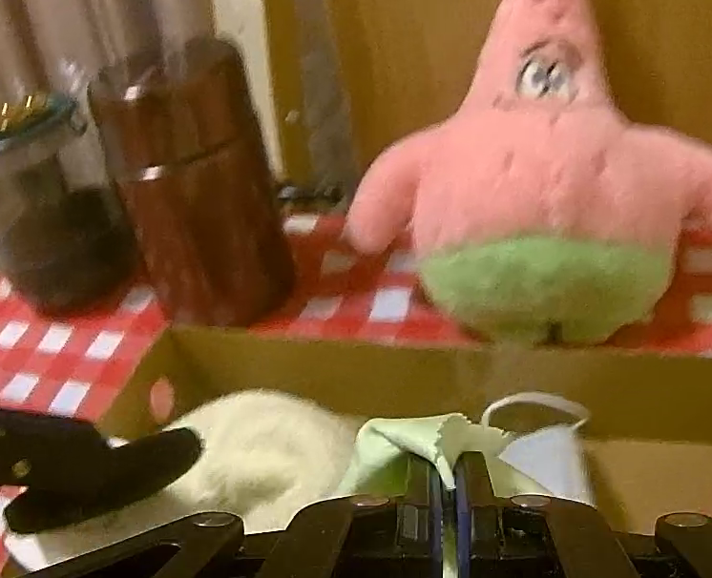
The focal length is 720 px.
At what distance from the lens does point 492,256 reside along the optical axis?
1.268 feet

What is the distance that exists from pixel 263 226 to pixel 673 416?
298 millimetres

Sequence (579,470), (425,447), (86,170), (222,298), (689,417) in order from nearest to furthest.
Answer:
(425,447) → (579,470) → (689,417) → (222,298) → (86,170)

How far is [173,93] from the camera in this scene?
1.377 ft

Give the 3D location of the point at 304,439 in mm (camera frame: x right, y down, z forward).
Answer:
(-22, 62, 290)

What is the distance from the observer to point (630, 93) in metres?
0.46

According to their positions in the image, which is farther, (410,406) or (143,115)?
(143,115)

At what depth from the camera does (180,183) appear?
0.45 meters

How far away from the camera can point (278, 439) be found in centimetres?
29.9

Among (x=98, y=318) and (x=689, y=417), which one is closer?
(x=689, y=417)

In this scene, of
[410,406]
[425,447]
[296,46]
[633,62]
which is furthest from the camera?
[296,46]

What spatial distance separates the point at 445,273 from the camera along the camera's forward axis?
1.353 ft

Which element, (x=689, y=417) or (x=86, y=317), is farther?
(x=86, y=317)

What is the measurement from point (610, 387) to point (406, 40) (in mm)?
294

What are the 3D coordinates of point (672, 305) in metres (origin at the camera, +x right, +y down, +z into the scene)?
(0.204, 0.011, 0.430)

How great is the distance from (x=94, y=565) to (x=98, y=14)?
166.4cm

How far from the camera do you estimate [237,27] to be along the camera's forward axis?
3.667 feet

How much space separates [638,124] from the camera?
1.553 ft

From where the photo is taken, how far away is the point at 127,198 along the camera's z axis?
1.554 feet

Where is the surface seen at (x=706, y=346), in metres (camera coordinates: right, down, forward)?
(0.213, 0.035, 0.397)

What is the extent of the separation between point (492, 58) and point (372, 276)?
18.4cm

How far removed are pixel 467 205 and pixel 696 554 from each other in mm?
321

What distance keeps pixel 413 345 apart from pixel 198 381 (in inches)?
5.80
